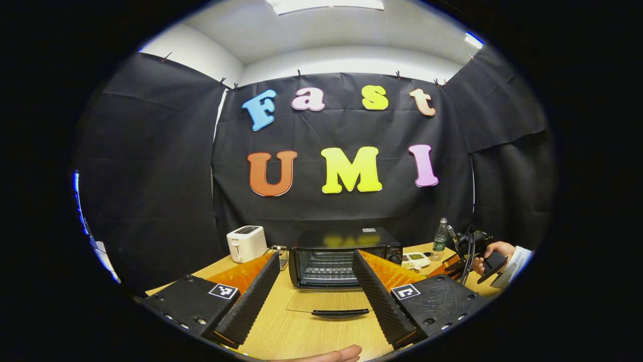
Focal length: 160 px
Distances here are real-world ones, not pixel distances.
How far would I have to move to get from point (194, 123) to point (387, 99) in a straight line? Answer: 123.5 cm
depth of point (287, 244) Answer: 82.0 cm
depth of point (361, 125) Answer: 85.1 cm
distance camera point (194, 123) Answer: 69.4 cm
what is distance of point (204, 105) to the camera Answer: 74.0 cm
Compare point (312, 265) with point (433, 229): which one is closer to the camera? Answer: Point (312, 265)
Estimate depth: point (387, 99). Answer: 84.2 cm
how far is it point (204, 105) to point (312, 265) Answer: 121.1 cm
